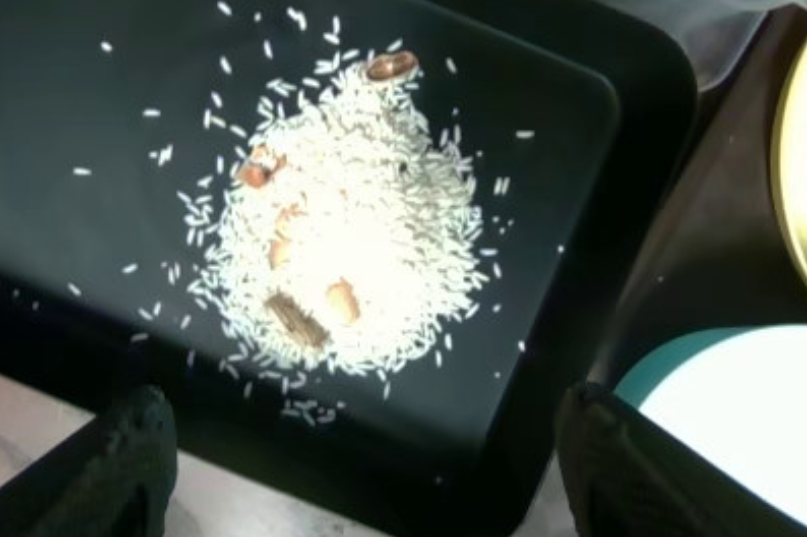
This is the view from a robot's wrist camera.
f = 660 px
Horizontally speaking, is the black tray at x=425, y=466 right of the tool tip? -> yep
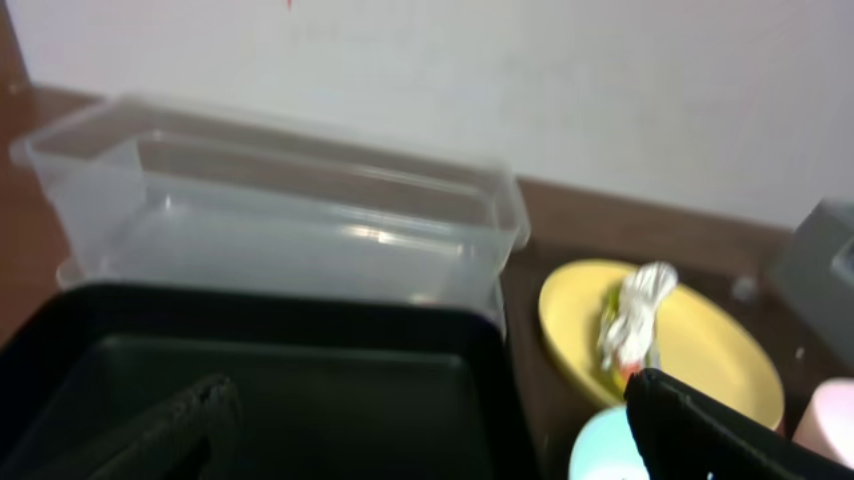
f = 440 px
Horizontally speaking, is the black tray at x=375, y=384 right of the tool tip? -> nope
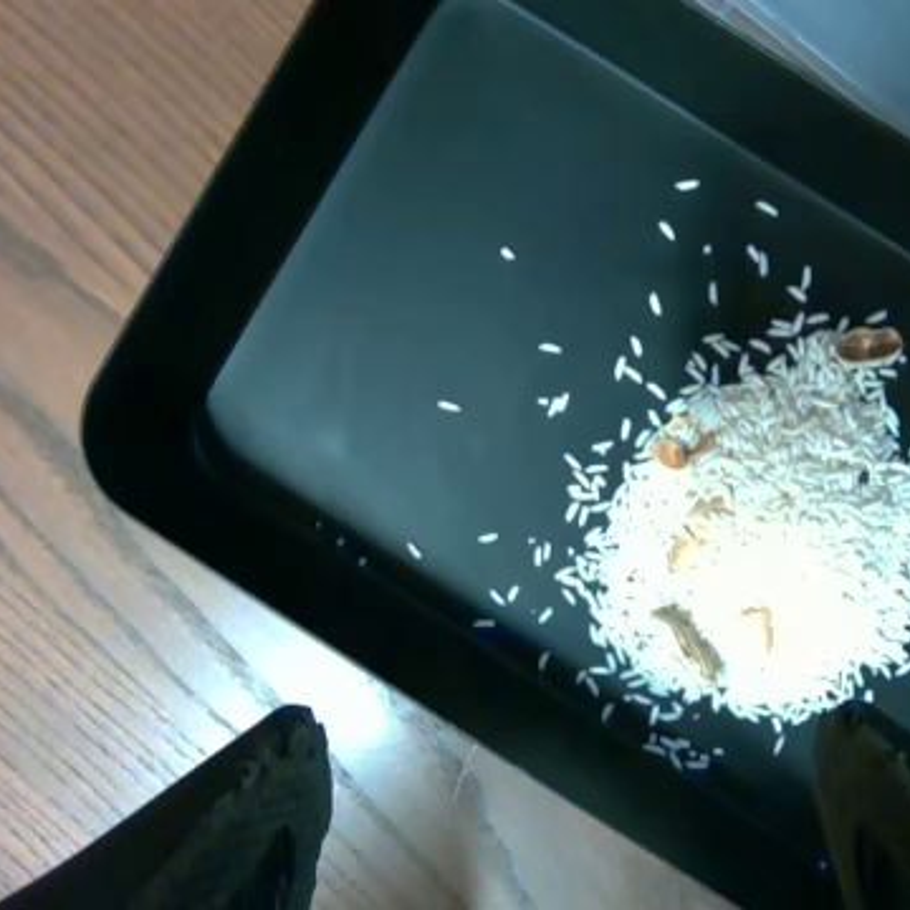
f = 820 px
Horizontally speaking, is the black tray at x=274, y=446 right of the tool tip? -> nope
